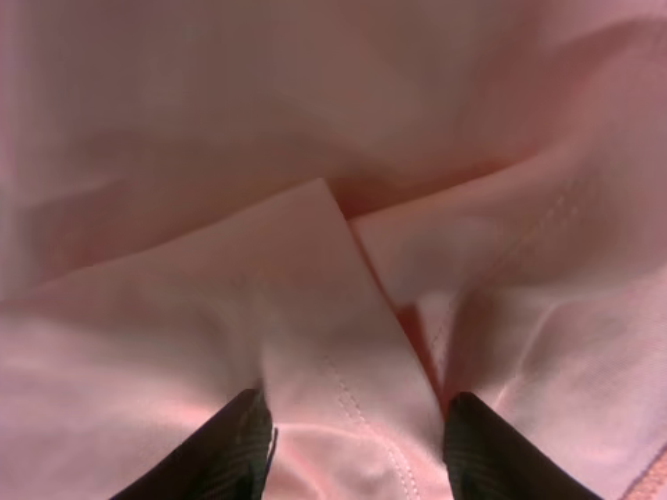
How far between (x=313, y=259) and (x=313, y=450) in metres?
0.046

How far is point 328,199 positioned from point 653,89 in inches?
2.45

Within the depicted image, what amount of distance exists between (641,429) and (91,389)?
0.126 m

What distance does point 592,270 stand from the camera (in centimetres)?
8.4

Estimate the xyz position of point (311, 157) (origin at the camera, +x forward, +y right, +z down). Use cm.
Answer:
(9.5, -0.4, -1.9)

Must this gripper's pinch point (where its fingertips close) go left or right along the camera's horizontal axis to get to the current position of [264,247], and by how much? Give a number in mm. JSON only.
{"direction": "left", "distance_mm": 19}

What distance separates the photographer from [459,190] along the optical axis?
3.42 inches

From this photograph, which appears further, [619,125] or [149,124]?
[149,124]

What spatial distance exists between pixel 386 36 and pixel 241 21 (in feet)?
0.098

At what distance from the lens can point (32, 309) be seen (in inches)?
4.15

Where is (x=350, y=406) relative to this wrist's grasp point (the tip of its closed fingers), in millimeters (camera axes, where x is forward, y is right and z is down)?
(3, -1, -1)

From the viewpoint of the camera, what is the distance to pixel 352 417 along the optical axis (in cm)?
9.9

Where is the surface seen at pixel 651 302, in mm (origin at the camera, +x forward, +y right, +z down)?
(84, 62, 10)

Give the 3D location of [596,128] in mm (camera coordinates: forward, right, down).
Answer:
(80, 48, -22)

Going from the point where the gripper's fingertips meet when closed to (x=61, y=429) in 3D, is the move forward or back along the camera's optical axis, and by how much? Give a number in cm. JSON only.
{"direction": "forward", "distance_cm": 2.2}

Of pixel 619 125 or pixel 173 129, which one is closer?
pixel 619 125

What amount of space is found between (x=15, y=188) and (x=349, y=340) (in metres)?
0.094

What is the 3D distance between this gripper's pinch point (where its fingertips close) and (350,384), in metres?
0.006

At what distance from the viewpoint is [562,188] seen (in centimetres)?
8.2

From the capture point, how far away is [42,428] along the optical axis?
4.59 inches

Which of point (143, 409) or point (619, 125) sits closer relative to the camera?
point (619, 125)

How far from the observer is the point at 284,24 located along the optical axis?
8.9 cm

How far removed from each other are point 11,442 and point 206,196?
0.272 ft

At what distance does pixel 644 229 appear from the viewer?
0.267 feet

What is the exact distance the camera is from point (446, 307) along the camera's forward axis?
9.1 centimetres
